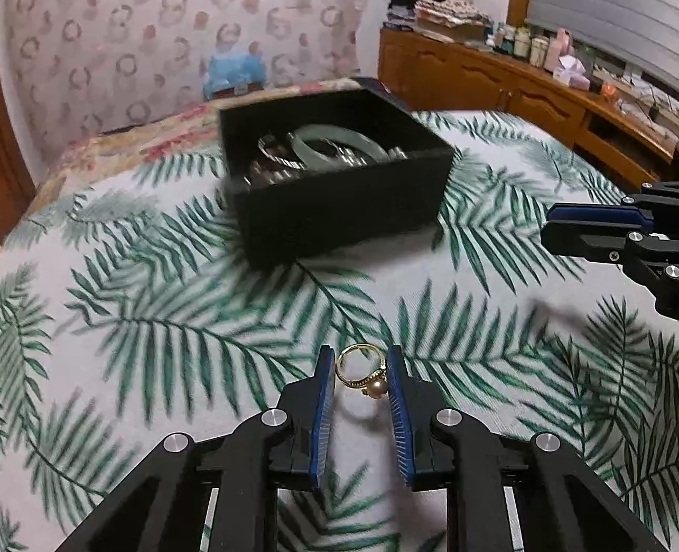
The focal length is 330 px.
depth of the point at x=612, y=200 relative to the point at x=522, y=300, how much more -> about 8.2 cm
How far away from the viewer does the point at x=481, y=311 sit? -> about 16.6 cm
Need to know the nearer one: the point at x=205, y=467 or the point at x=333, y=307. -> the point at x=205, y=467
From this vantage point, how far off is the point at x=557, y=121? -> about 95.0 cm
